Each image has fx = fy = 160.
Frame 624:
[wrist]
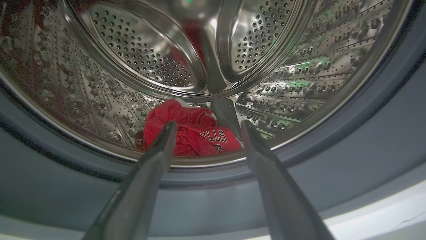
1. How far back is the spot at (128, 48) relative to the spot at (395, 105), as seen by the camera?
Roughly 0.268 m.
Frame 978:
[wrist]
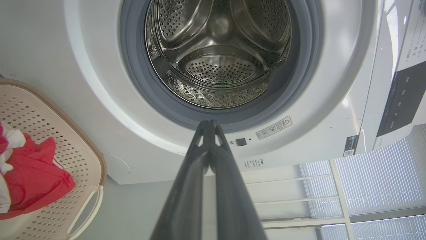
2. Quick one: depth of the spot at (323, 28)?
Around 0.243 m.
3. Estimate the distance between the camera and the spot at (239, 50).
About 0.715 m.
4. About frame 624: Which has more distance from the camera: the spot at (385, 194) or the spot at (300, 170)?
Looks like the spot at (300, 170).
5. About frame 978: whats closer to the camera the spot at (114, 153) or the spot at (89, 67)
Looks like the spot at (89, 67).
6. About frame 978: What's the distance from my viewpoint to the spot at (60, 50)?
0.285 m, roughly.
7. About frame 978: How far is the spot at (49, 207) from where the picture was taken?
Its depth is about 0.357 m.
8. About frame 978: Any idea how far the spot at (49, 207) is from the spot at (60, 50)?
0.358 m
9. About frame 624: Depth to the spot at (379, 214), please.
The depth is 0.156 m.
